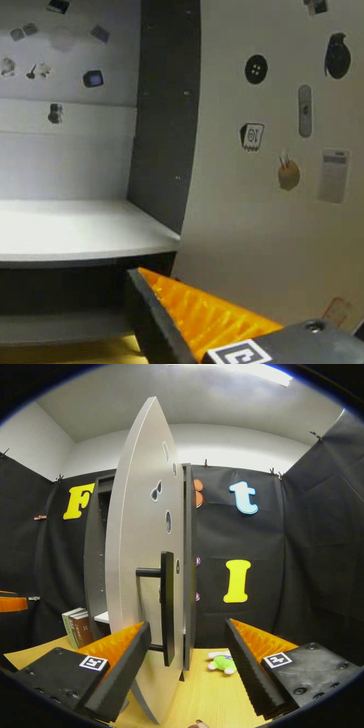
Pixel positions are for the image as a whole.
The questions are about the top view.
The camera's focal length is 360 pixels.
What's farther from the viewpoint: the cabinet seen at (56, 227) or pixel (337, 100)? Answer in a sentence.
Looking at the cabinet seen at (56, 227) and pixel (337, 100), the one further back is the cabinet seen at (56, 227).
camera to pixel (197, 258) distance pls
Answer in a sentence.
Looking through the camera, pixel (197, 258) is about 0.559 m away.
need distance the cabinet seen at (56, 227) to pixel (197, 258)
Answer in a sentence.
The distance from the cabinet seen at (56, 227) to pixel (197, 258) is 0.259 m.
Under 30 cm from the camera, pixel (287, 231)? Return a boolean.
false
